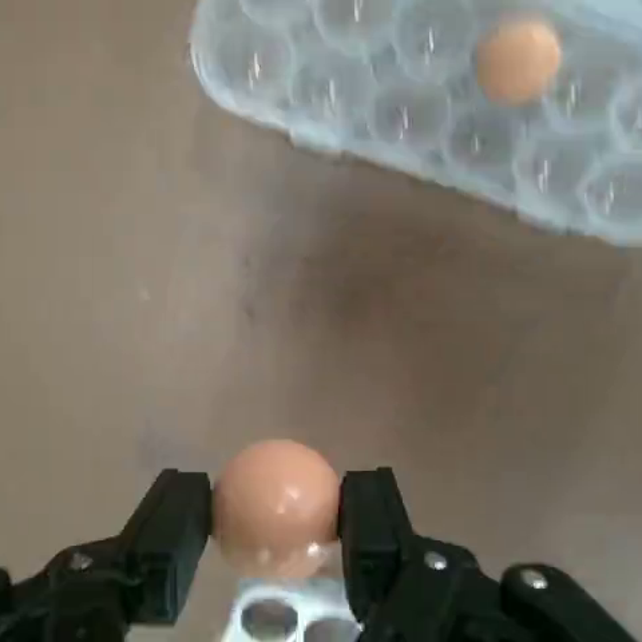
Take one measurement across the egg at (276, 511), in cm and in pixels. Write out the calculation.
True size ≈ 3.3 cm
Edges: (276, 440), (276, 578)
Size in pixels = 578 - 440 = 138 px
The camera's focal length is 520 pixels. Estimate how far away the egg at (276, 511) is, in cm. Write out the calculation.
Distance = focal length * true size / size in pixels = 520 * 3.3 / 138 = 12.4 cm
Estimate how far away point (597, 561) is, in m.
0.39
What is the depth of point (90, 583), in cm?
9.0
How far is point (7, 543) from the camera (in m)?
0.37
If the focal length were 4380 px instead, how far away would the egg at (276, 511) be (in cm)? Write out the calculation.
Distance = focal length * true size / size in pixels = 4380 * 3.3 / 138 = 104.7 cm
